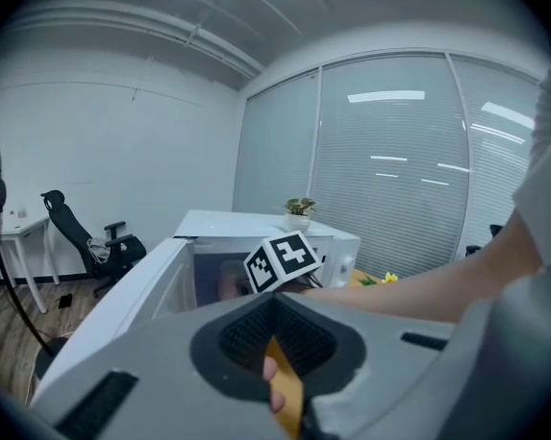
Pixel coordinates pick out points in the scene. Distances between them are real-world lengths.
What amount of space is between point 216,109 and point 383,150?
2.005m

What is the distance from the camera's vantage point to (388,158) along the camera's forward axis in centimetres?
75.8

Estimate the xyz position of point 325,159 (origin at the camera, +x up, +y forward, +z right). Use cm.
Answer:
(47.2, 105.6, 39.1)

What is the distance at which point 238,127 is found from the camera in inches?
69.67

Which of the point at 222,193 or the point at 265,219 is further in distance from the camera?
the point at 222,193

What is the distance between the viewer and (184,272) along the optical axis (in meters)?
0.179

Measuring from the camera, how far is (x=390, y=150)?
29.20 inches

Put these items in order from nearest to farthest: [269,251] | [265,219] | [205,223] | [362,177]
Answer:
[269,251]
[205,223]
[265,219]
[362,177]

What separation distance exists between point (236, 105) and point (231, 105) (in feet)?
0.271

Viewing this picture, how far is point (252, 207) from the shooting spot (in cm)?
166.0

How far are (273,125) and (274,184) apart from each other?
2.193 feet

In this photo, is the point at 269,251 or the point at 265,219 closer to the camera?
the point at 269,251

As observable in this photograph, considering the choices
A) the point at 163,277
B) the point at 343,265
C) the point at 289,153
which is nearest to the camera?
the point at 163,277

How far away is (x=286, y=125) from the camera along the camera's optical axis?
1.293 m

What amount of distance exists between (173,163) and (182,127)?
0.461 m

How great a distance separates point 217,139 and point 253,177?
760 millimetres

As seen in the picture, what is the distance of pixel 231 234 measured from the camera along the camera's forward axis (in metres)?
0.252

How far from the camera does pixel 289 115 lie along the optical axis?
1.254 meters

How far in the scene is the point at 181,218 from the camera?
1.555 meters

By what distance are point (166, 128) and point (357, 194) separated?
2013 mm

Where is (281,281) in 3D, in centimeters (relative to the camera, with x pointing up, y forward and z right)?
(-7.1, 16.2, 0.7)

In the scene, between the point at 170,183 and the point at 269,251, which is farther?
the point at 170,183

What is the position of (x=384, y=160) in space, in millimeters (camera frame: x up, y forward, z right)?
(387, 780, 708)
